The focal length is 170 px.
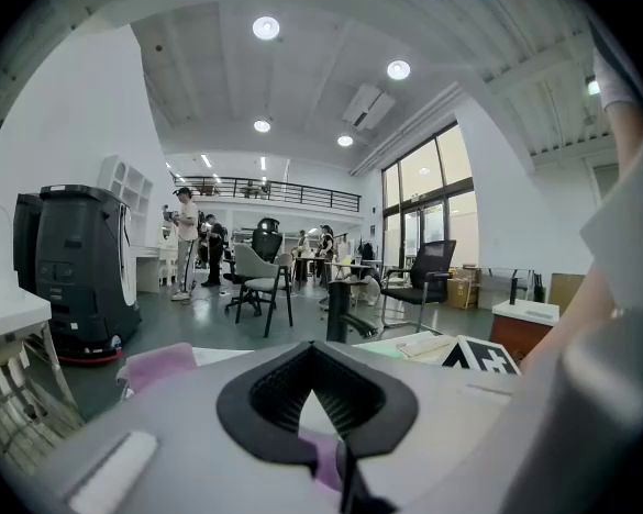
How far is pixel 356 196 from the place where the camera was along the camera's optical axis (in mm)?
6812

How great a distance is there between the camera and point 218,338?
3.585 feet

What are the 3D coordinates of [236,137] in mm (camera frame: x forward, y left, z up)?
(4849, 3002, 4394)

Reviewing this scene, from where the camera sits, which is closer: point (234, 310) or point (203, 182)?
point (234, 310)

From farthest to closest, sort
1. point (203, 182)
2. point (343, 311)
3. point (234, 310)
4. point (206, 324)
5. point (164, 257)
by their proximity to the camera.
point (203, 182), point (164, 257), point (234, 310), point (206, 324), point (343, 311)

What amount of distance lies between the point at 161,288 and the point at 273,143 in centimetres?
586.8

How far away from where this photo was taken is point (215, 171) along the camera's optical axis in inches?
228.43

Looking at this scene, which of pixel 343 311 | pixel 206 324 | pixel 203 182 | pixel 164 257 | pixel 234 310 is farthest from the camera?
pixel 203 182

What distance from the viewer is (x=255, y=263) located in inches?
50.46

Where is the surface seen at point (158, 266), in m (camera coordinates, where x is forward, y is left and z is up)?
(1.897, 2.510, -0.134)

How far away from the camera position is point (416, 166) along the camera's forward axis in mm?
4565

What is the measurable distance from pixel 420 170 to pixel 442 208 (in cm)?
145.7

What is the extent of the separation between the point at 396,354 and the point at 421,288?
63.65 inches

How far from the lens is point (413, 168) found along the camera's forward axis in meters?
4.644

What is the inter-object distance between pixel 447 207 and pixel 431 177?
1.054 m

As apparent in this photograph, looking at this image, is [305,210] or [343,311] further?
[305,210]

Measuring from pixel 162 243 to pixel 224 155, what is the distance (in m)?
4.756

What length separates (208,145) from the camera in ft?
15.102

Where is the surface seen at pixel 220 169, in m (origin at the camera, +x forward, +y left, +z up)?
(5.787, 4.177, 3.719)

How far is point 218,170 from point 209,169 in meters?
0.390

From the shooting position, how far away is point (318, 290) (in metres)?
3.661

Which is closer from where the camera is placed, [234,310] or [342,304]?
[342,304]

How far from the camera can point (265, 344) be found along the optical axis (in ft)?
3.770
